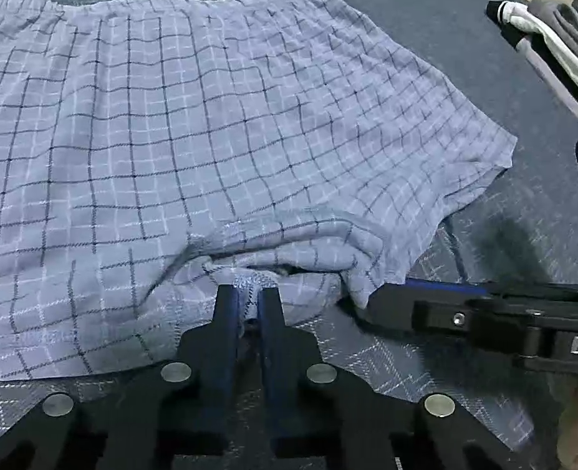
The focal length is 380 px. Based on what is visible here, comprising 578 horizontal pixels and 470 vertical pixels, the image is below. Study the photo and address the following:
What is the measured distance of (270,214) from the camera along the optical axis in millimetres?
163

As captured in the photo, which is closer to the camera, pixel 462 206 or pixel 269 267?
pixel 269 267

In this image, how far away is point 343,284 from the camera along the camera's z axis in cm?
17.0

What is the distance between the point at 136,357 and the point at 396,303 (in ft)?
0.336

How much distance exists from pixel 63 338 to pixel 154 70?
5.33 inches

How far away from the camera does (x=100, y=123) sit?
0.149m

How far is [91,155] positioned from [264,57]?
0.421 ft

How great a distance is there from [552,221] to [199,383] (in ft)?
1.022

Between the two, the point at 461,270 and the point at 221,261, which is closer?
the point at 221,261

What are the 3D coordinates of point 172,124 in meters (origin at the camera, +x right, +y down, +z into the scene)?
(-0.054, -0.051, 0.167)

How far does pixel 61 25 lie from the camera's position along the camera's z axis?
161mm

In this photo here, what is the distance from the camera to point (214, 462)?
0.389 ft

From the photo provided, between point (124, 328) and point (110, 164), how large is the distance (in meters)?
0.069

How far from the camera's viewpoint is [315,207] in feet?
0.573

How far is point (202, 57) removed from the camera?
7.37 inches

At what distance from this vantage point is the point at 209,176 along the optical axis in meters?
0.164

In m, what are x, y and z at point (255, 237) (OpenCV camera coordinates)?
(-0.013, 0.001, 0.153)

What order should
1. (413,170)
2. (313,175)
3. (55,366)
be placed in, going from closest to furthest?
(55,366), (313,175), (413,170)

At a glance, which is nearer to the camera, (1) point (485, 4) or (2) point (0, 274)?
(2) point (0, 274)

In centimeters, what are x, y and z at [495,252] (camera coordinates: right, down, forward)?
(13.6, 1.4, 22.6)

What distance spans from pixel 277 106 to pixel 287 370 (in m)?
0.153

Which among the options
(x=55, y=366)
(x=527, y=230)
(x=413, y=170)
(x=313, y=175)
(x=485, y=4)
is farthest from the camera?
(x=485, y=4)

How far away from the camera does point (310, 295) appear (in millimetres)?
159
